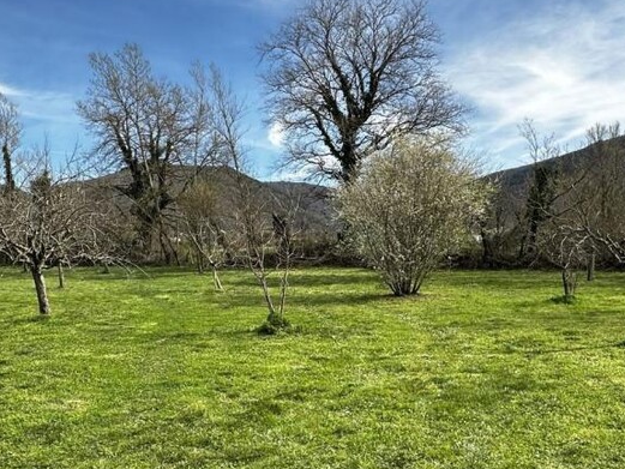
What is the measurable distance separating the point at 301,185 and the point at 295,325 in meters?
17.4

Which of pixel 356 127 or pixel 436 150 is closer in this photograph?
pixel 436 150

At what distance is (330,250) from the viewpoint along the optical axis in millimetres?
25984

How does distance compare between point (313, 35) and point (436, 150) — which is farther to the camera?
point (313, 35)

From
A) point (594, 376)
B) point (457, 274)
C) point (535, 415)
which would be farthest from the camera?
point (457, 274)

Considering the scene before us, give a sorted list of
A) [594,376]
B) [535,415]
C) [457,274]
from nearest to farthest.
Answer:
1. [535,415]
2. [594,376]
3. [457,274]

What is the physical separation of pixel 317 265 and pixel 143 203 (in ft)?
30.6

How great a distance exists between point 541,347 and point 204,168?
74.8 ft

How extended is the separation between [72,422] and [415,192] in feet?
32.9

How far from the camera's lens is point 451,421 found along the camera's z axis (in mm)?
4601

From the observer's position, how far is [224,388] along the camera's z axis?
19.0 ft

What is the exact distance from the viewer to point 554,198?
68.7 feet

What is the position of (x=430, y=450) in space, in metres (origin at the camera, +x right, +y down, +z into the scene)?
(0.89, 1.61, 4.01)

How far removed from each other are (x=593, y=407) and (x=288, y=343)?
4.25 meters

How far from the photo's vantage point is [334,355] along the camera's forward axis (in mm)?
7178

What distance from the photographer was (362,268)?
78.2 feet

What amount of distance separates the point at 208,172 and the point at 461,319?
65.3 ft

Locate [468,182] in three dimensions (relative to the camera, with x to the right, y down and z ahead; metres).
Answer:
(4.87, -1.54, 17.13)

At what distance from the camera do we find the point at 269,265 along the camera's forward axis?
26413mm

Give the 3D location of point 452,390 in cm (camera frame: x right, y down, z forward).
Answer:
(143, 158, 548)

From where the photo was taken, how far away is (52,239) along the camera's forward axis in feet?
36.2

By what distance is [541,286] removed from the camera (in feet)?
50.7

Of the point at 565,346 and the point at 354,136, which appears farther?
the point at 354,136
